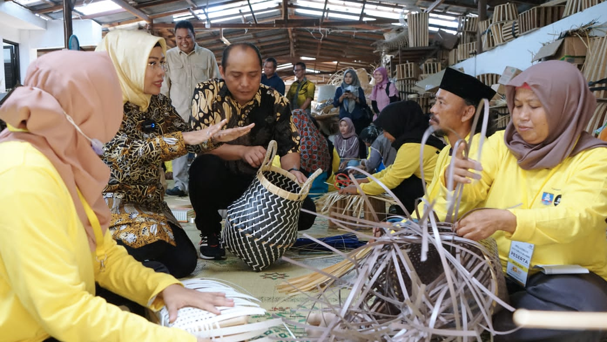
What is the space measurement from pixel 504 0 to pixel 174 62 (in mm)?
4660

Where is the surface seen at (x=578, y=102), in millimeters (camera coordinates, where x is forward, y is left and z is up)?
(1514, -797, 198)

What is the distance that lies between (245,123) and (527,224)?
1548mm

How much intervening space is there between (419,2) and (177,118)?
733cm

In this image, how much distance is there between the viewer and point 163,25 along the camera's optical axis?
8992 millimetres

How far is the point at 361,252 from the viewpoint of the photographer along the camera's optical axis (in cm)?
153

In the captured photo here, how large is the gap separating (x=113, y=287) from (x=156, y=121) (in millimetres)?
1054

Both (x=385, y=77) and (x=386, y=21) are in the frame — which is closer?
(x=385, y=77)

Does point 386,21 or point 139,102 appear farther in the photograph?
point 386,21

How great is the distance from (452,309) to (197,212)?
162 centimetres

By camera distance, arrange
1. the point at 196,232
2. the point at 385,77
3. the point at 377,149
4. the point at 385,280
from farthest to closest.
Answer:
the point at 385,77 → the point at 377,149 → the point at 196,232 → the point at 385,280

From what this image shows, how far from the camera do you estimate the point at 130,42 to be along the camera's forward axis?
2.08 metres

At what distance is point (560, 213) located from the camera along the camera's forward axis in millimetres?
1375

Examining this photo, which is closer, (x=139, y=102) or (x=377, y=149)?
(x=139, y=102)

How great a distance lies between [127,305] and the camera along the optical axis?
1.40 m

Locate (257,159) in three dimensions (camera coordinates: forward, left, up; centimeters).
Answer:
(233, 21, 5)

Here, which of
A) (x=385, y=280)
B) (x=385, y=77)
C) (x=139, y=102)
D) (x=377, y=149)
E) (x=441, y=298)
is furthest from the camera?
(x=385, y=77)

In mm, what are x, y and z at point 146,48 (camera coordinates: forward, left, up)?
(2057, 617, 482)

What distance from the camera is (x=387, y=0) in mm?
9055

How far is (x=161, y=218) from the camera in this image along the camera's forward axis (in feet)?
7.04

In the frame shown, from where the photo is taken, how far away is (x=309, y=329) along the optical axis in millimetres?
1302

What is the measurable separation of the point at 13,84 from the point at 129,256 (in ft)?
27.8

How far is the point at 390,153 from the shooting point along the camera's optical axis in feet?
15.4
